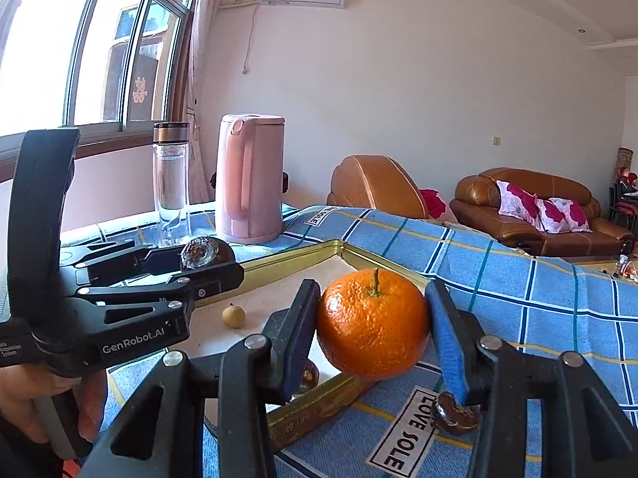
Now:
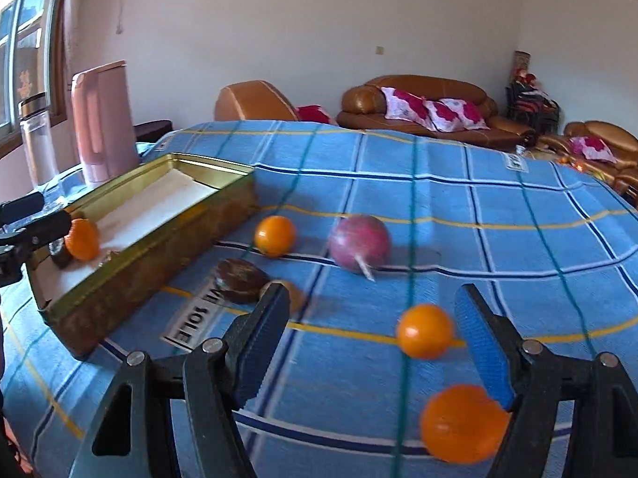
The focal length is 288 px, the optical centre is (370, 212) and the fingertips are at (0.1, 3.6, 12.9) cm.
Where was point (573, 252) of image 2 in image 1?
out of view
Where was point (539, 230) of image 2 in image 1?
out of view
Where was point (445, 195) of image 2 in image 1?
[598, 330]
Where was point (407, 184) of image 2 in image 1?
[570, 317]
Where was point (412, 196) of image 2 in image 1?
[574, 330]
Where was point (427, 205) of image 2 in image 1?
[586, 340]
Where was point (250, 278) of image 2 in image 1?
[474, 415]
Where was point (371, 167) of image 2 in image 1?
[541, 296]
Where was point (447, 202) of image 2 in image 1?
[600, 337]
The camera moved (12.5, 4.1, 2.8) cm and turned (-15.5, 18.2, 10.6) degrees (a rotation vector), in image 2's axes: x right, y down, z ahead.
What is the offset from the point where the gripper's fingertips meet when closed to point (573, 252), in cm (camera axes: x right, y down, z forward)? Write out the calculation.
Match in image 1: out of view, so can't triangulate
Depth ~ 25.3 cm
Right of the camera ~ 22.0 cm
Down from the camera ~ 4.4 cm
Offset = (right, down, depth) - fingertips = (22.0, 4.4, 25.3) - (0.1, 3.6, 12.9) = (21.9, 0.8, 12.4) cm
Between the fingers? no
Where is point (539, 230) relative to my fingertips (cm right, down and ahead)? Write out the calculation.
Match in image 1: out of view, so can't triangulate
Depth ~ 29.4 cm
Right of the camera ~ 19.7 cm
Down from the camera ~ 2.1 cm
Offset = (right, down, depth) - fingertips = (19.7, 2.1, 29.4) - (0.1, 3.6, 12.9) = (19.6, -1.5, 16.5) cm
Between the fingers? no
